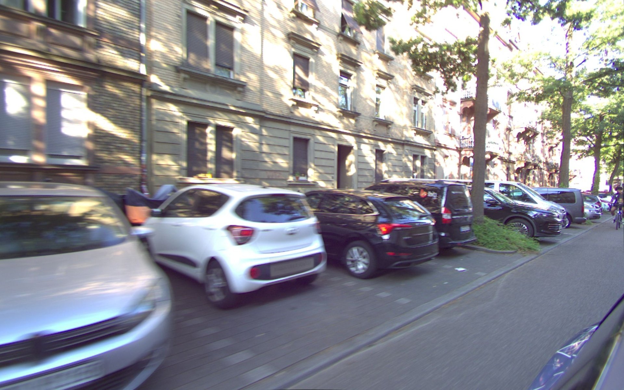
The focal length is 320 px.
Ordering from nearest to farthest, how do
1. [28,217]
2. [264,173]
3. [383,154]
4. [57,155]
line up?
[28,217] < [57,155] < [264,173] < [383,154]

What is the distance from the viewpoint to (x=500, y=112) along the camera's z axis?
30653 millimetres

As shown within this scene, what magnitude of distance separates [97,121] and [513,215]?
12.5m

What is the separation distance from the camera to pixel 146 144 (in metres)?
9.69

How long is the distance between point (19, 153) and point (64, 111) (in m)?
1.40

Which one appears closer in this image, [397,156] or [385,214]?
[385,214]

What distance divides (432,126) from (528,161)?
69.4ft

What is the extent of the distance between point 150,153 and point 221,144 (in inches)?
95.4

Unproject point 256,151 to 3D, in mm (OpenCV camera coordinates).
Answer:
(-1940, -1438, 12193)

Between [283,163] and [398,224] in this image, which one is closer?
[398,224]

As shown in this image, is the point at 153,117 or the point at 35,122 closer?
the point at 35,122

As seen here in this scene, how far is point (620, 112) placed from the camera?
80.3ft

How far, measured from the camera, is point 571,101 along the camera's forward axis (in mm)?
21632

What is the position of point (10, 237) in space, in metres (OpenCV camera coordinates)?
(-3.66, 0.55, 3.97)

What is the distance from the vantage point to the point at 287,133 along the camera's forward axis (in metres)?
13.4

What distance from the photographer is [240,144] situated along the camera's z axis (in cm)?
1178

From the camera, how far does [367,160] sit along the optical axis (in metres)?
17.0

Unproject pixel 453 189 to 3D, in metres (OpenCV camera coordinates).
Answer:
(3.22, -0.04, 7.14)

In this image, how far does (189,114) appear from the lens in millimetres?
10474

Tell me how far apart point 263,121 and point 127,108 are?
4.84m

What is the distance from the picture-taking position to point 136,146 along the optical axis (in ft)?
30.9

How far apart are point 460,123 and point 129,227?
1012 inches

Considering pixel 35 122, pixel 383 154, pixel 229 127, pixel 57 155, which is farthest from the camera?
pixel 383 154
